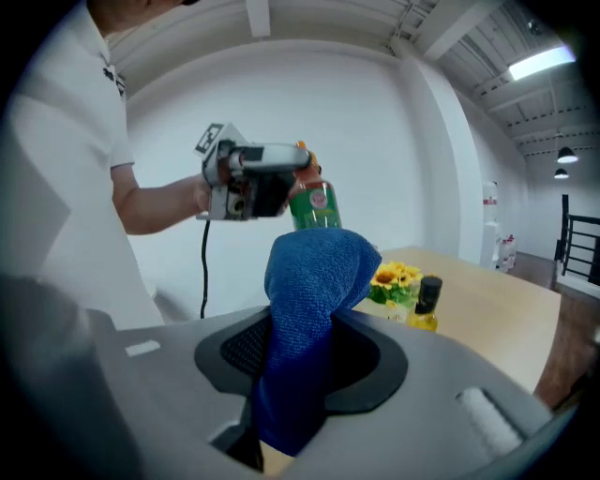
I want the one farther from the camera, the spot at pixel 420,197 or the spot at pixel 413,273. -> My answer is the spot at pixel 420,197.
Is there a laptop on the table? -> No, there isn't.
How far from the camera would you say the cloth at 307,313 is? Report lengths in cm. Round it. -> I'd estimate 8 cm.
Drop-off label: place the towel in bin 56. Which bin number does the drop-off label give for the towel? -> The label says the towel goes in bin 56.
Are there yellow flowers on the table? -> Yes, there are.
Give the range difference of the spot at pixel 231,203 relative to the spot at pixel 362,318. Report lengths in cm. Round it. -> Close to 10 cm.
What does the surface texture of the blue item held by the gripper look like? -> It has a soft, fuzzy texture like terry or microfiber fabric.
